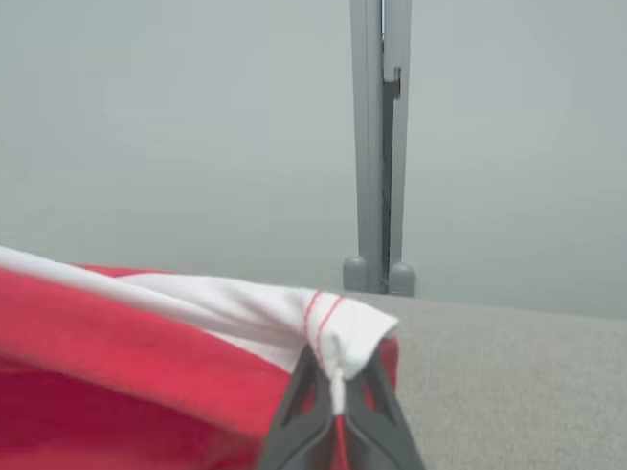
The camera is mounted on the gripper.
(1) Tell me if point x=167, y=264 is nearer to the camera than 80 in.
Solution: yep
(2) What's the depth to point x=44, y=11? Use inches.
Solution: 28.4 in
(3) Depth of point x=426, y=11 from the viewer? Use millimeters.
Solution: 570 mm
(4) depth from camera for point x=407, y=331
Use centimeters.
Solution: 34.5 cm
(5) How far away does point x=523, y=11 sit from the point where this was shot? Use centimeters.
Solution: 53.7 cm
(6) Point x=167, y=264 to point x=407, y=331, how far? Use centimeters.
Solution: 58.6 cm
